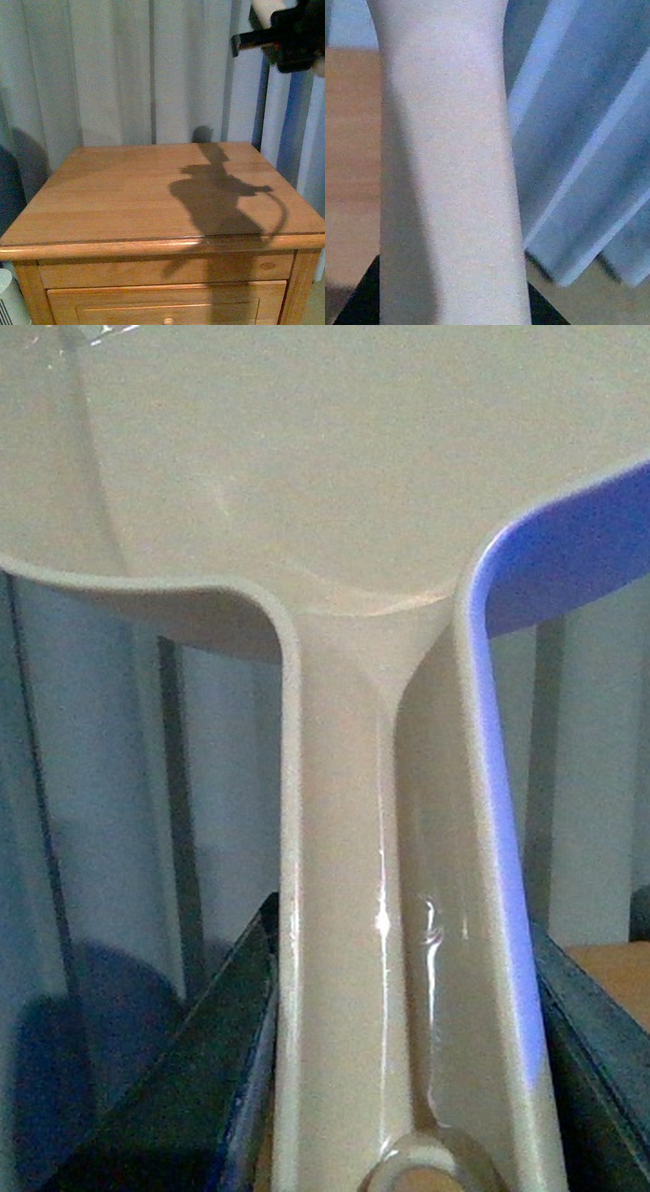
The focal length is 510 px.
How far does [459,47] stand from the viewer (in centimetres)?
8.8

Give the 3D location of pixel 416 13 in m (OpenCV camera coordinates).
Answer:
(-0.013, -0.027, 0.089)

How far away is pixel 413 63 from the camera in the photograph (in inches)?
3.38

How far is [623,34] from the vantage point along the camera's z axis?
1.696ft

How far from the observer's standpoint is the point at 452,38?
8.8 centimetres

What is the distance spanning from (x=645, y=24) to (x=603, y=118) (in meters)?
0.101

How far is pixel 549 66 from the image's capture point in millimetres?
527

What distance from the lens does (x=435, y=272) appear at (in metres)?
0.073

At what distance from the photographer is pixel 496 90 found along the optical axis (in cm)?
9.0

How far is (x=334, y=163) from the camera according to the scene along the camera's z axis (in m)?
0.405

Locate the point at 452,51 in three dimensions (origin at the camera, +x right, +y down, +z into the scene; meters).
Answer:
(-0.006, -0.019, 0.087)

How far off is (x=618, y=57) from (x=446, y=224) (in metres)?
0.486

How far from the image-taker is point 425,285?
7.3cm

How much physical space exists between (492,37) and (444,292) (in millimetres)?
47

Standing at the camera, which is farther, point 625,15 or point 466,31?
point 625,15

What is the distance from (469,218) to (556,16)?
418 mm

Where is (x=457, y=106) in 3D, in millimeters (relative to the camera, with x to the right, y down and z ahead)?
(-5, -9, 83)

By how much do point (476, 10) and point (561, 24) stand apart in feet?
1.317

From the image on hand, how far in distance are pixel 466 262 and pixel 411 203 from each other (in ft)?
0.041
